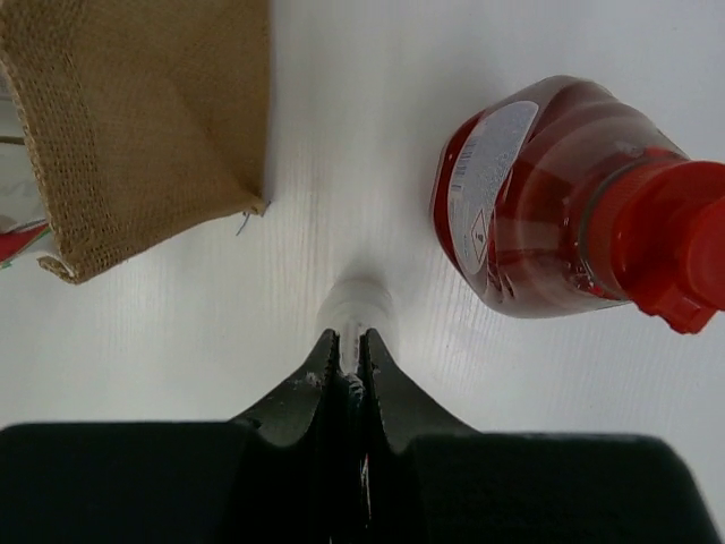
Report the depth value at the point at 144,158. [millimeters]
about 167mm
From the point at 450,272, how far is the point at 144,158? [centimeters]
about 18.6cm
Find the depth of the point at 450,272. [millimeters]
about 284mm
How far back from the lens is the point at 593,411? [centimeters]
about 30.5cm
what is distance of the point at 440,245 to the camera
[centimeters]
about 27.5cm
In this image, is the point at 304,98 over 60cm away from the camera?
no
